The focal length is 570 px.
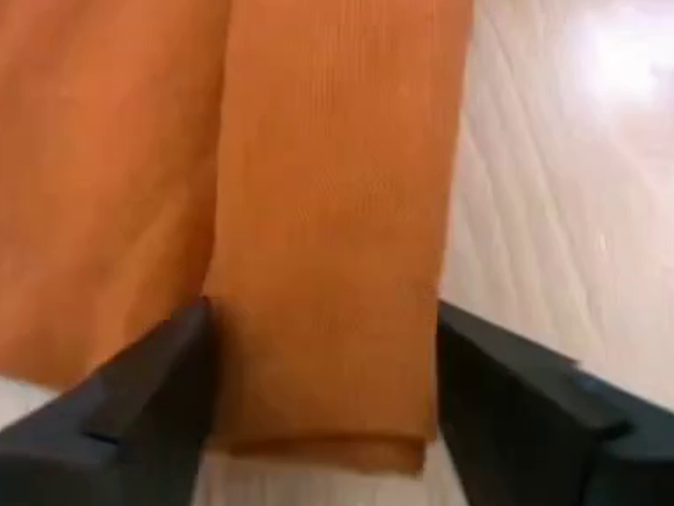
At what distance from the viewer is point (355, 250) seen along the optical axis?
0.095 meters

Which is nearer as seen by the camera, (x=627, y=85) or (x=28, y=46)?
(x=28, y=46)

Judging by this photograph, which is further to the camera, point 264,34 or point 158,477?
point 264,34

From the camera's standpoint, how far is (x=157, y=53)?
4.77 inches

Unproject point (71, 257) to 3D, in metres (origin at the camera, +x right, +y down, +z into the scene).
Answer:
(-0.053, 0.001, 0.108)

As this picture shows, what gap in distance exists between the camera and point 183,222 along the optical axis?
0.366 feet

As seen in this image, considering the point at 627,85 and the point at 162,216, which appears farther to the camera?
the point at 627,85

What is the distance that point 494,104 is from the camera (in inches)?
5.72

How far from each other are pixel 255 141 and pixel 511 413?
0.059m

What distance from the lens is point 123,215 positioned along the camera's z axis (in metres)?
0.110

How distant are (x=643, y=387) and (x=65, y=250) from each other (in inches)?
5.18

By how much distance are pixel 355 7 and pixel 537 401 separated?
69 millimetres

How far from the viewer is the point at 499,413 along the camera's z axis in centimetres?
7.8

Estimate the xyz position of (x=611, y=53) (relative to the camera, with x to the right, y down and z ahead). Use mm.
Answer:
(72, -53, 160)

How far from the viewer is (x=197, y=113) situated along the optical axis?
121mm

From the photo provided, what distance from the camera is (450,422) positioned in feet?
0.308

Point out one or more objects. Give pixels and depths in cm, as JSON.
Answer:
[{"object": "narrow folded strip", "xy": [332, 176], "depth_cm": 9.6}]

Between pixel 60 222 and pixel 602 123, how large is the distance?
13.4 centimetres
